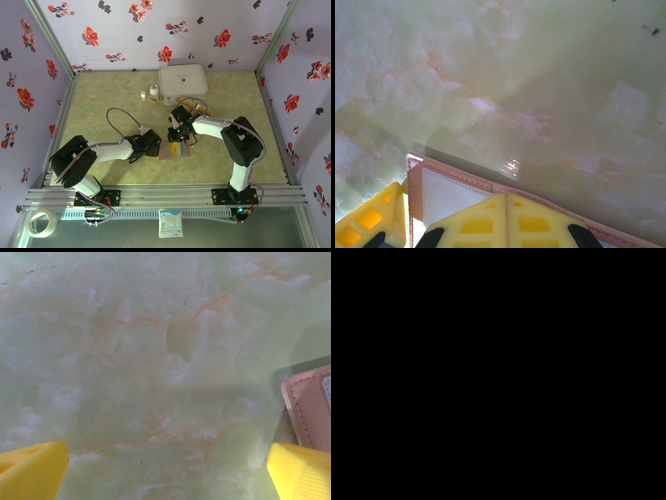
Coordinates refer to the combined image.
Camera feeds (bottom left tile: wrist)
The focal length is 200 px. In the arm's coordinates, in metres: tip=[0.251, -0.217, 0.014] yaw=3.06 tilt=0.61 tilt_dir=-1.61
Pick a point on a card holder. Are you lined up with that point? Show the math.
Card holder: pixel (310, 407)
Going straight down, the gripper lands at: (168, 438)
Gap right in the picture ~ 0.067 m
Gap up in the picture ~ 0.017 m
Picture right, in the arm's axes = (cos(yaw), sin(yaw)) = (cos(3.06), sin(3.06)) = (-0.997, 0.082)
Picture up, in the arm's axes = (-sin(yaw), cos(yaw)) = (-0.082, -0.997)
Move = gap right * picture right + gap up * picture up = 0.067 * (-0.997, 0.082) + 0.017 * (-0.082, -0.997) = (-0.068, -0.011) m
Goal = tip + move = (0.251, -0.217) + (-0.068, -0.011) = (0.183, -0.228) m
Length of the move = sqrt((-0.068)**2 + (-0.011)**2) = 0.069 m
Lined up (within 0.02 m)? 0.069 >= 0.02, so no
